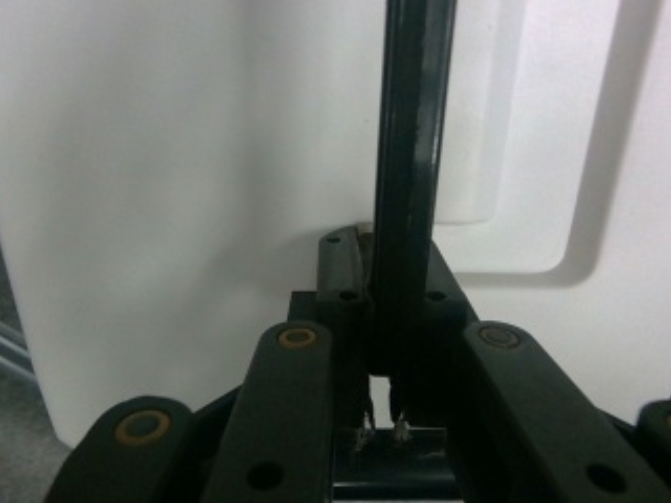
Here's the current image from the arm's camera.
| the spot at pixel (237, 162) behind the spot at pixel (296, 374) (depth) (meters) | 0.090 |
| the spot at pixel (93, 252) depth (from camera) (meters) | 0.166 |
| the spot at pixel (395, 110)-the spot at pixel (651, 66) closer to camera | spot at pixel (395, 110) |
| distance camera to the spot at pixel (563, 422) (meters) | 0.058 |
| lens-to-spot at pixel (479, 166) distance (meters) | 0.163 |
